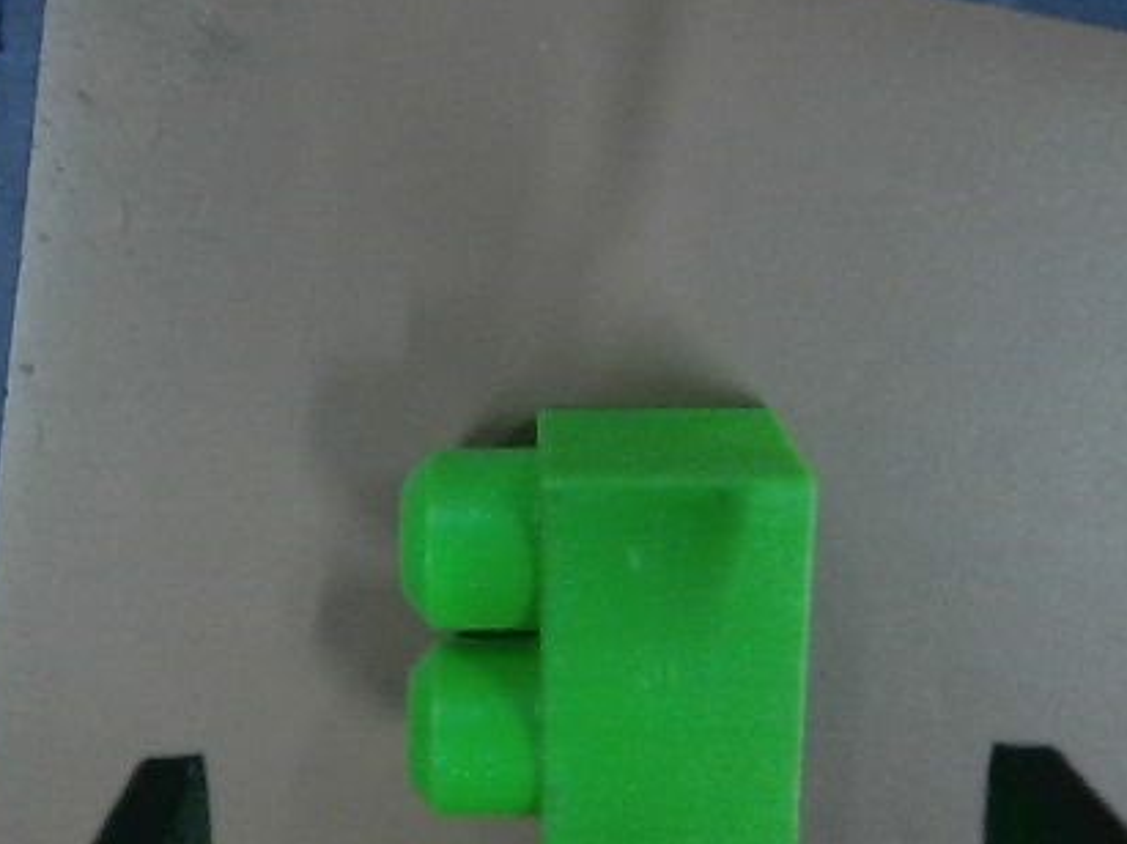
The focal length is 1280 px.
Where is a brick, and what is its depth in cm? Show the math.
Position in the image: (670, 650)
Endpoints: (442, 641), (807, 641)
Size in the image = 807 - 442 = 365 px
Actual size ≈ 5.5 cm
Distance = focal length × actual size / size in the image = 1280 × 5.5 / 365 = 19.3 cm
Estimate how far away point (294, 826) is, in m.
0.224
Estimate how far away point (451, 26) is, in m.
0.190
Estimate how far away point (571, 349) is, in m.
0.202
